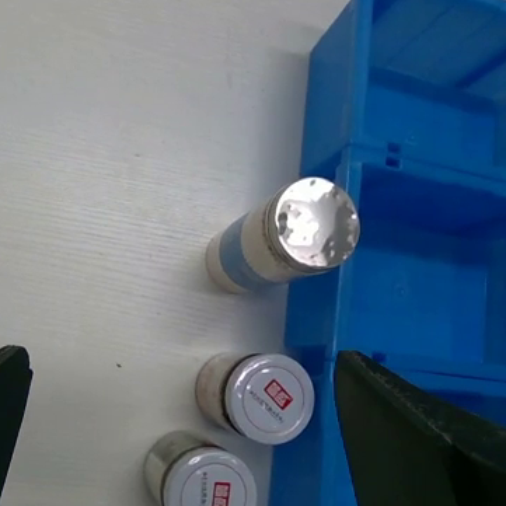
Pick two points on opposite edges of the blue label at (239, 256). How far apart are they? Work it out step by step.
Physical size ~ 4.9 cm
Edges: (229, 227), (252, 289)
Apparent size = sqrt((252 - 229)**2 + (289 - 227)**2) = 66 px
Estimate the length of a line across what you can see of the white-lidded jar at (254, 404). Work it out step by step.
Physical size ~ 5.6 cm
Edges: (253, 439), (256, 354)
Apparent size = sqrt((256 - 253)**2 + (439 - 354)**2) = 85 px
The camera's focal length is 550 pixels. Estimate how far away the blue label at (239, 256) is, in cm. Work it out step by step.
Depth = focal length * physical size / apparent size = 550 * 4.9 / 66 = 40.8 cm
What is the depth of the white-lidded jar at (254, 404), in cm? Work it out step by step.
Depth = focal length * physical size / apparent size = 550 * 5.6 / 85 = 36.2 cm
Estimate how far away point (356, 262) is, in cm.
50.3
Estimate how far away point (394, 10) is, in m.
0.448
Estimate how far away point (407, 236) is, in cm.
51.8
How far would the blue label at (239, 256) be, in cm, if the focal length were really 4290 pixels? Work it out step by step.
Depth = focal length * physical size / apparent size = 4290 * 4.9 / 66 = 318.5 cm
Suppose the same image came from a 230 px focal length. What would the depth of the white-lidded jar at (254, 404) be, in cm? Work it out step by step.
Depth = focal length * physical size / apparent size = 230 * 5.6 / 85 = 15.2 cm
